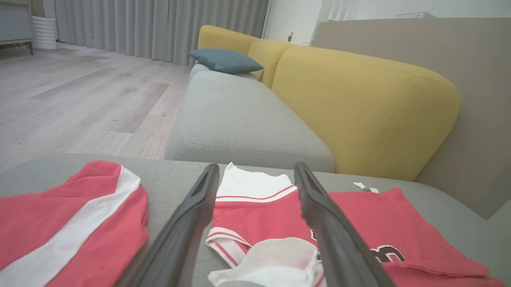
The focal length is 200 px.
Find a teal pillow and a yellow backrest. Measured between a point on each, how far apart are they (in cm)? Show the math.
Teal pillow: pixel (226, 61), depth ≈ 150.4 cm
Yellow backrest: pixel (377, 105), depth ≈ 60.4 cm
Offset in the image plane ≈ 82.7 cm
Depth offset = 150.4 − 60.4 = 90.0 cm
Total distance = √(offset in the image plane² + depth offset²) = √(82.7² + 90.0²) = 122.2 cm
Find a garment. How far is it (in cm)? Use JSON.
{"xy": [75, 234], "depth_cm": 19.1}
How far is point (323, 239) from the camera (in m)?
0.070
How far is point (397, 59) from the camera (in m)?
0.890
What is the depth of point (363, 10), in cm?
146.9
